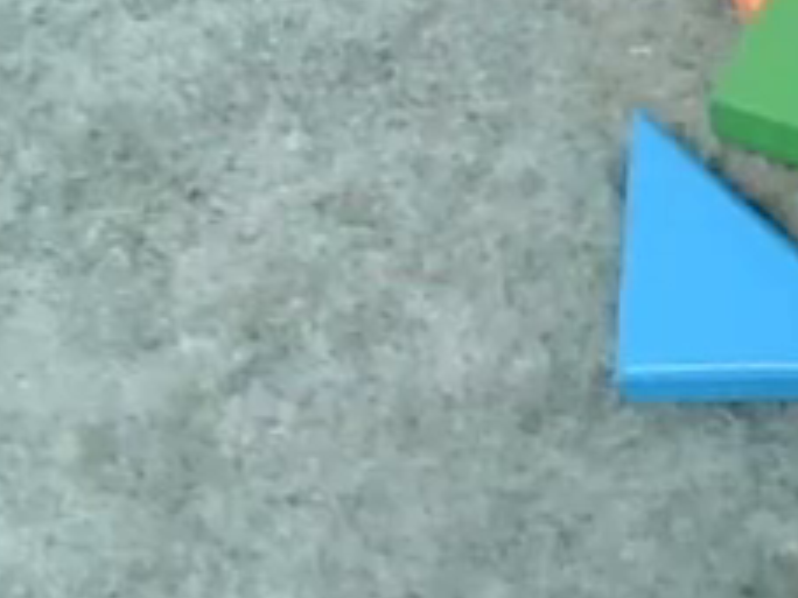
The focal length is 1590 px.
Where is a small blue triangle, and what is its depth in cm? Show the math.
Position in the image: (733, 319)
Edge pixels: (660, 400), (793, 243)
Span in pixels = √((793 − 660)² + (400 − 243)²) = 206 px
Actual span ≈ 2.2 cm
Depth = focal length × actual span / span in pixels = 1590 × 2.2 / 206 = 17.0 cm
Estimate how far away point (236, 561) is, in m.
0.163
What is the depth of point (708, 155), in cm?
17.7
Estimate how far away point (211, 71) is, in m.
0.185
